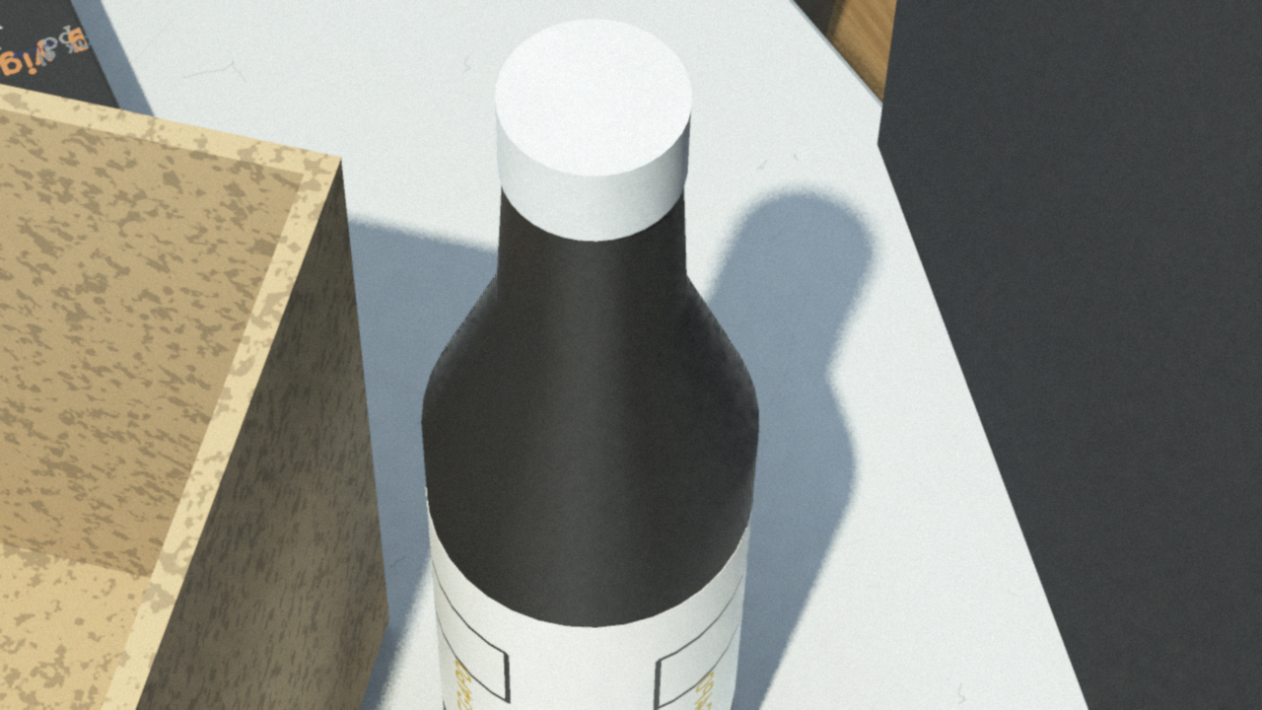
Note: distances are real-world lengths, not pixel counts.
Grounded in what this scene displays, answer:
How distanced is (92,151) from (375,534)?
0.422 ft

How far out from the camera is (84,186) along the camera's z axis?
561 mm

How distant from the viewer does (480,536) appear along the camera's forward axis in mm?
543

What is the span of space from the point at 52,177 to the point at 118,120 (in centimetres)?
2.3

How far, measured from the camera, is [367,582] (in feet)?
2.135

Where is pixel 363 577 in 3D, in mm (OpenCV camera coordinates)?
(-55, 46, 645)

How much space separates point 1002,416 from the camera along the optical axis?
0.599m

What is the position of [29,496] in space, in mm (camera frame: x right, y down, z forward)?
(-129, 30, 668)

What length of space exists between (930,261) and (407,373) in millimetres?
147

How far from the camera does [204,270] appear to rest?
22.63 inches

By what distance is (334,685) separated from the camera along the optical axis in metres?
0.640

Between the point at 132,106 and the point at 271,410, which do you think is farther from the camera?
the point at 132,106

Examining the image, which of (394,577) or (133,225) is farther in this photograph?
(394,577)

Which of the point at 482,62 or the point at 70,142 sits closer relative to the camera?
the point at 70,142

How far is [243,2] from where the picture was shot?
78.0 cm

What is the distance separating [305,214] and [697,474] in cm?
8.1

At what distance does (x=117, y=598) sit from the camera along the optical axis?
68.4cm

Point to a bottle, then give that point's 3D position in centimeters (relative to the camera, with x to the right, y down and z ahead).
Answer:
(590, 408), at (-0.7, 0.9, 51.7)
